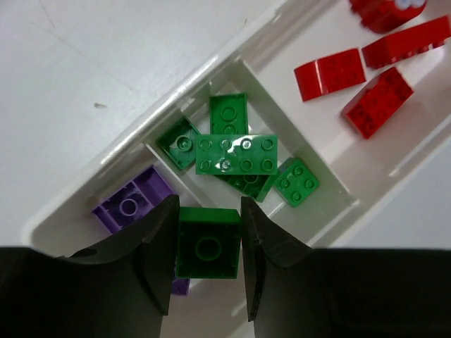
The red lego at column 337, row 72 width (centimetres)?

approx. 3.0 centimetres

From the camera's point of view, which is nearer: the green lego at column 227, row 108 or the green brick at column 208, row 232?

the green brick

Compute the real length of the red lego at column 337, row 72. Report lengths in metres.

approx. 0.057 metres

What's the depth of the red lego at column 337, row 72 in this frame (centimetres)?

approx. 24.2 centimetres

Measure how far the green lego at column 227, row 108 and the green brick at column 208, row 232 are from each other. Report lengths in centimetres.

approx. 13.0 centimetres

